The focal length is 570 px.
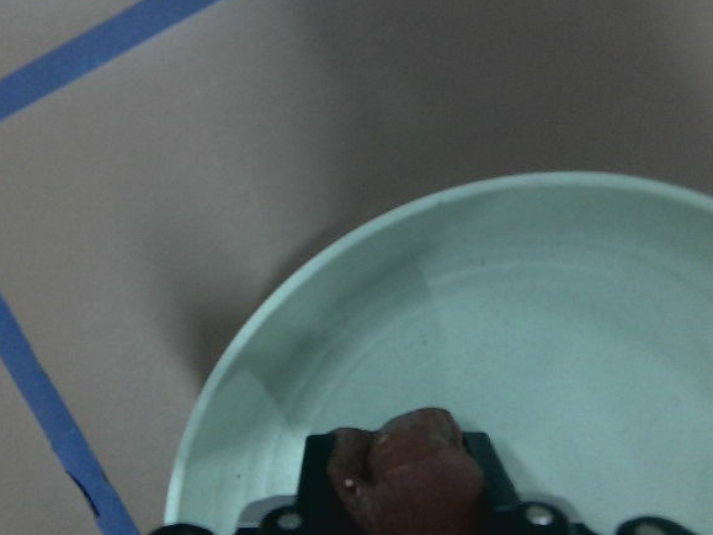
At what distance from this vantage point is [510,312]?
16.1cm

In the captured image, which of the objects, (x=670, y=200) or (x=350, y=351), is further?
(x=350, y=351)

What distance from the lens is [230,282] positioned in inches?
6.44

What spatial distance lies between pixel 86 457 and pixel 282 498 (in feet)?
0.208

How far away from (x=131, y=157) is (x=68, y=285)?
4.1 cm

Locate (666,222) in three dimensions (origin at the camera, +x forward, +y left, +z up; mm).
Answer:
(142, -78, 11)

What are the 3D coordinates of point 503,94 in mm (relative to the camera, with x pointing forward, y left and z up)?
(158, -41, 48)

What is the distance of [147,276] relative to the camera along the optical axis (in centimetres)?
16.4

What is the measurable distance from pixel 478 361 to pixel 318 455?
0.053m

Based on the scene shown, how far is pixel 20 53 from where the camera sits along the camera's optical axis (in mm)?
157

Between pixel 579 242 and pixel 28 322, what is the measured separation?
0.158 m

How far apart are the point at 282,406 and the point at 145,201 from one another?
7.0cm

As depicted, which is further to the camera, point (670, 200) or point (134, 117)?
point (134, 117)

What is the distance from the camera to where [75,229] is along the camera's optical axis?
16.2cm

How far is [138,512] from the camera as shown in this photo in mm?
172

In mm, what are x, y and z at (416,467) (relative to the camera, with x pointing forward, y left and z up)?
(122, -13, -43)

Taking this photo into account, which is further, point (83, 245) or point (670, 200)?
point (83, 245)

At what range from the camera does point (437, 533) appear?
0.387 ft

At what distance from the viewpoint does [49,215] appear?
0.162m

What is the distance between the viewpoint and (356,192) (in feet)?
0.527

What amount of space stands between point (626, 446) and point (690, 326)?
39 millimetres
